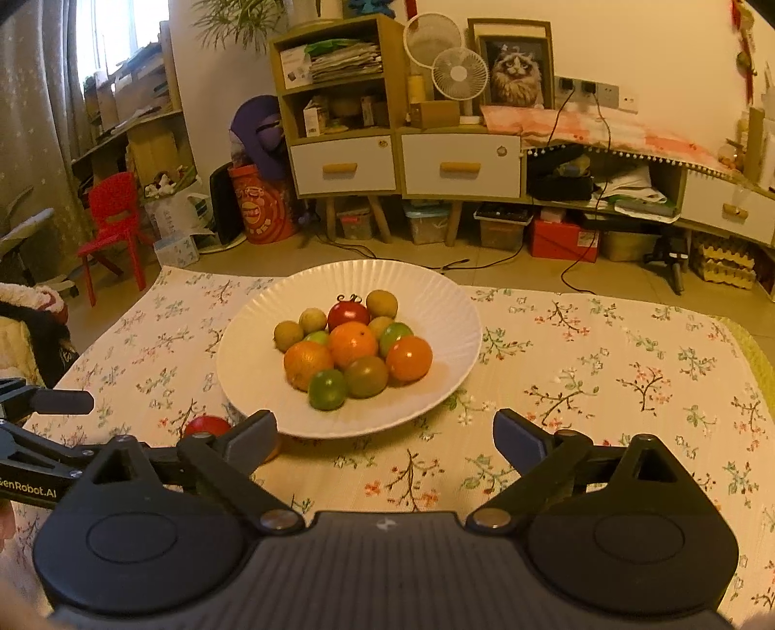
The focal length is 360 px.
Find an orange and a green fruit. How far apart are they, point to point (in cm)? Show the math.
Orange: pixel (305, 359), depth ≈ 24.7 cm
Green fruit: pixel (327, 392), depth ≈ 22.9 cm
Offset in the image plane ≈ 2.7 cm
Depth offset = 24.7 - 22.9 = 1.8 cm
Total distance = √(offset in the image plane² + depth offset²) = √(2.7² + 1.8²) = 3.2 cm
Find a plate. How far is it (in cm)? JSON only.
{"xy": [437, 309], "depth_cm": 30.4}
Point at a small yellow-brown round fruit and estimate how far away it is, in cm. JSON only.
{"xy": [289, 333], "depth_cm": 28.5}
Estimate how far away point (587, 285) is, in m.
0.921
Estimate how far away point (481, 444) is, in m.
0.224
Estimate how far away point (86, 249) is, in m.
1.133
